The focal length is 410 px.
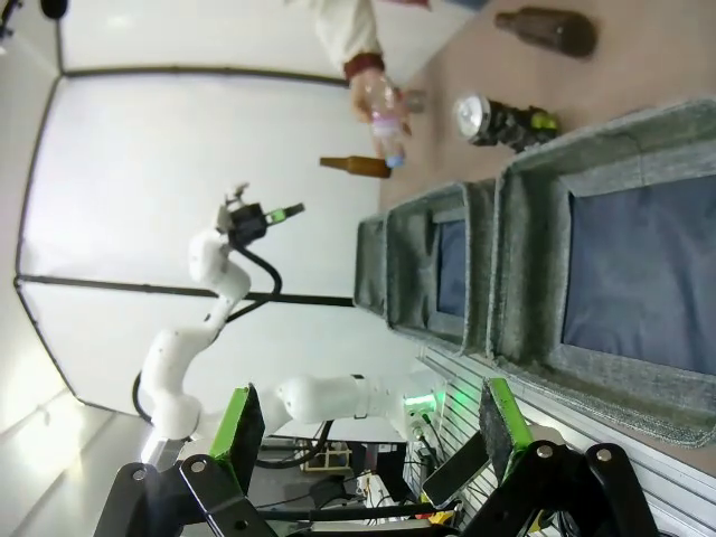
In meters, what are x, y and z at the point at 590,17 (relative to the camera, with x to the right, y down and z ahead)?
(0.266, -0.297, 0.347)

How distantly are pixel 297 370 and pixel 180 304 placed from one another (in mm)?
526

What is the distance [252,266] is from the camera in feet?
4.738

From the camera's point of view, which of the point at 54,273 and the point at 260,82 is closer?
the point at 54,273

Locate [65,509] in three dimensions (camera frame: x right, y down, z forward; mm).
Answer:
(-1572, 1253, 1508)

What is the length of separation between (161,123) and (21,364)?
1458 millimetres

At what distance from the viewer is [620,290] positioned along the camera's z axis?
1.077 ft

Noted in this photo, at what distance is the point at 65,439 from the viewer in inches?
71.83

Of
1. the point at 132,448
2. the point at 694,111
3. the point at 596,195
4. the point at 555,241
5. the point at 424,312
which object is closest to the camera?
the point at 694,111

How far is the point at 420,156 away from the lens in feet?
2.876

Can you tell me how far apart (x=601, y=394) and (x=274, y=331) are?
51.24 inches

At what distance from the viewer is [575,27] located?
0.346m

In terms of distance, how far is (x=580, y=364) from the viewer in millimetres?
368

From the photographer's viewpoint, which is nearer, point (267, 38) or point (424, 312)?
point (424, 312)

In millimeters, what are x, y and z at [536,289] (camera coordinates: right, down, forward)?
(194, 15, 416)

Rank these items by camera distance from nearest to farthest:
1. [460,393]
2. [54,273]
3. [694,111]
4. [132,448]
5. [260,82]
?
[694,111] < [460,393] < [54,273] < [260,82] < [132,448]

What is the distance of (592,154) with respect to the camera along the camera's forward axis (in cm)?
32.9

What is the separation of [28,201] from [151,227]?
599mm

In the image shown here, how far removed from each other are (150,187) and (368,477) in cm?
128.8

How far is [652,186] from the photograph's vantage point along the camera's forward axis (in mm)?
288

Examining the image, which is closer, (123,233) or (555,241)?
(555,241)

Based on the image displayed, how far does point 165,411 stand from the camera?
2.523ft

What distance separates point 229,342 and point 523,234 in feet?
4.306
